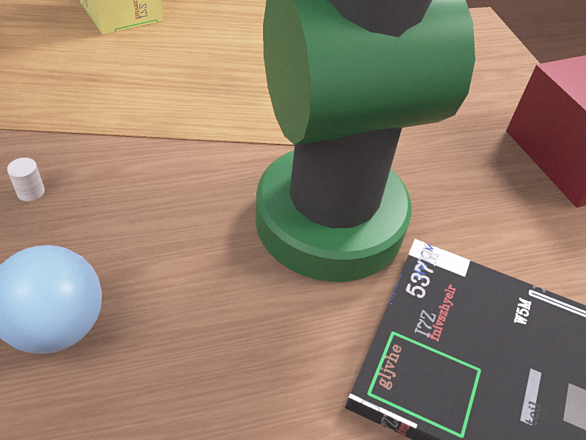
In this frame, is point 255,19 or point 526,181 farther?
point 255,19

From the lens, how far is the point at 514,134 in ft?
1.823

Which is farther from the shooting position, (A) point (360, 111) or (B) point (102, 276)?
(B) point (102, 276)

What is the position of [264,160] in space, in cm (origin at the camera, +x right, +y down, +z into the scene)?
(-2.5, -5.2, 51.2)

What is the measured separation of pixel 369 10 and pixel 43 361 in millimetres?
289

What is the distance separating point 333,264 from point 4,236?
24.5 centimetres

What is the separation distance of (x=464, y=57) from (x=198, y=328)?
9.43 inches

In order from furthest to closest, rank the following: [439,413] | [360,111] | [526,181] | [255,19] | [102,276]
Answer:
1. [255,19]
2. [526,181]
3. [102,276]
4. [439,413]
5. [360,111]

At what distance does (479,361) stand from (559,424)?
58 millimetres

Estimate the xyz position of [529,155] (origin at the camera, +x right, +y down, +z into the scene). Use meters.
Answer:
(0.219, -0.059, 0.543)

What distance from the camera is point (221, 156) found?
51.1 cm

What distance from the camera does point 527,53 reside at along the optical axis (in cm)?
66.0

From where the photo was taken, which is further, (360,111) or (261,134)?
(261,134)

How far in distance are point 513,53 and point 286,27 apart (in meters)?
0.427

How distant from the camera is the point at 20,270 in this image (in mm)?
339

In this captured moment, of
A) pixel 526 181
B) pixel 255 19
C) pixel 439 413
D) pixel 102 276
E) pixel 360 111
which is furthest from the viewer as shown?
pixel 255 19

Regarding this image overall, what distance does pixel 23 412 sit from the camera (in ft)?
1.154

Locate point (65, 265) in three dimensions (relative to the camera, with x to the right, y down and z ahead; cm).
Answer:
(-13.6, 2.7, 34.9)

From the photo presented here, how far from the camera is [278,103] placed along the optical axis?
367 mm

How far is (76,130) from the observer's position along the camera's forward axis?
0.515m

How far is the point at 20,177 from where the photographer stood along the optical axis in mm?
440

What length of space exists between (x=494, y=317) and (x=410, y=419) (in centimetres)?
10.2

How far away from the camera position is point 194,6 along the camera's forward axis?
0.666 m
